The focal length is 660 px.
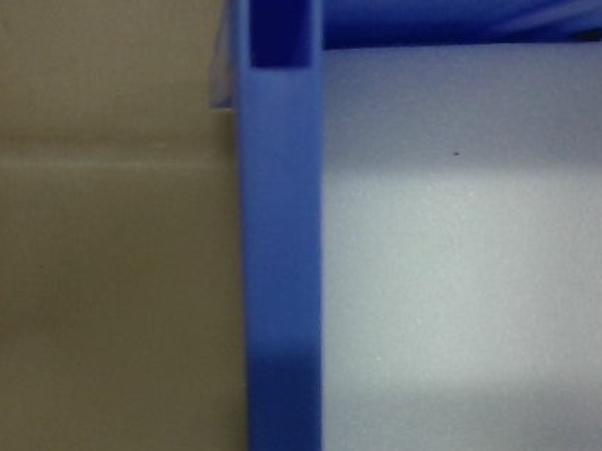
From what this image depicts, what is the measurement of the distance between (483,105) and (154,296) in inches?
5.35

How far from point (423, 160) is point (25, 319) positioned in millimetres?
158

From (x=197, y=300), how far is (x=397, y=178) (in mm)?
86

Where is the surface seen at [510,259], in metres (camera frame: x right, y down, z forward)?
(0.074, 0.012, 0.242)

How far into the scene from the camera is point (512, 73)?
0.765ft

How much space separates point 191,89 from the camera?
0.786ft

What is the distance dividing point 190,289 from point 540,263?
0.128m

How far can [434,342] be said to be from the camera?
243 millimetres

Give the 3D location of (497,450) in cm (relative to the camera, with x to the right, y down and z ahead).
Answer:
(7.4, 8.5, 25.2)

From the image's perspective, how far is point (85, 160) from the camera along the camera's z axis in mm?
241

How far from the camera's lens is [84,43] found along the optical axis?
23.5cm

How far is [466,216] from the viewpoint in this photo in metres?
0.238

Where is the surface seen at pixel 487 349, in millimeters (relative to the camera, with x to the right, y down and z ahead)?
(68, 45, 246)

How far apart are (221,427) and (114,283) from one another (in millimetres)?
71

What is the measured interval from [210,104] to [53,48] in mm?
59

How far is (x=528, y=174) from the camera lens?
23.8cm

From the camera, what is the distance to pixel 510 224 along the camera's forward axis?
24.0cm

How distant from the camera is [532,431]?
252 millimetres
